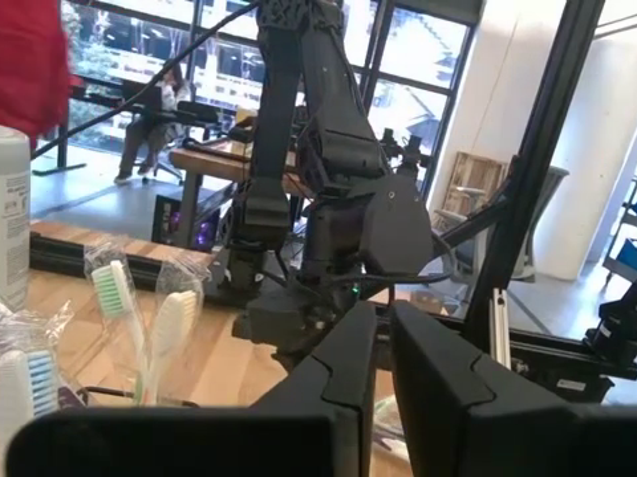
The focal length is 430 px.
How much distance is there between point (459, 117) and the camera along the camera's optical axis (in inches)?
155.19

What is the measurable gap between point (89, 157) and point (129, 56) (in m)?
1.003

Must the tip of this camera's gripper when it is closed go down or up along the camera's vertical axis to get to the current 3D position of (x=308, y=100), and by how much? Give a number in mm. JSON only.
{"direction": "up", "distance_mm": 157}

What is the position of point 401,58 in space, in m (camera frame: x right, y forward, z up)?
(0.780, 3.987, 1.683)

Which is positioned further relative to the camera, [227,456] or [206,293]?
[206,293]

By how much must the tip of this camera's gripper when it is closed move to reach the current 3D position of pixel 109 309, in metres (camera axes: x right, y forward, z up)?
(-0.126, 0.123, -0.017)

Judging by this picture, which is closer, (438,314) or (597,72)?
(438,314)

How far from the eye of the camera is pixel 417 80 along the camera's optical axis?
13.157ft

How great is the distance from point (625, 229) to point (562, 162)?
92.4 cm

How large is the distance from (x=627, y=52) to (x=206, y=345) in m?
4.391

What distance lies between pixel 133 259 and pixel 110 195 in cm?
345.0

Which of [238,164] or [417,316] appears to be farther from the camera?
[238,164]

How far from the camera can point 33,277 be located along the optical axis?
605mm

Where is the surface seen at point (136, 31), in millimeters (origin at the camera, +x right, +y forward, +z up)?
(-1664, 4039, 1901)

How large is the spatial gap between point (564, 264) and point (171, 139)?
3.740 meters

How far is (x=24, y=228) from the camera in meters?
0.425

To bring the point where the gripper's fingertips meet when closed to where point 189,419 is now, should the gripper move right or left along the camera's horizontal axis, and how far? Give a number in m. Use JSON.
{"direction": "left", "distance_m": 0.028}

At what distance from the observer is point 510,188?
0.574 m

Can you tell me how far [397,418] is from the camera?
452 mm

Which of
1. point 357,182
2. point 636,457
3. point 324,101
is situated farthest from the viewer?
point 324,101

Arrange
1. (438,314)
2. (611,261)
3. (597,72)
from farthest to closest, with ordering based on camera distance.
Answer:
1. (611,261)
2. (597,72)
3. (438,314)

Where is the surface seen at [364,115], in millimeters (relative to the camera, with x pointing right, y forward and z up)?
(46, 425, 122)

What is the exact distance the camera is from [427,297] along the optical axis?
2.458 feet

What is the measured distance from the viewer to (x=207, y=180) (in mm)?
2060

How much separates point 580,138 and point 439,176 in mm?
1267

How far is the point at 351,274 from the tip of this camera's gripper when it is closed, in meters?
0.246

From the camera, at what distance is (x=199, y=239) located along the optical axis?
2.152 meters
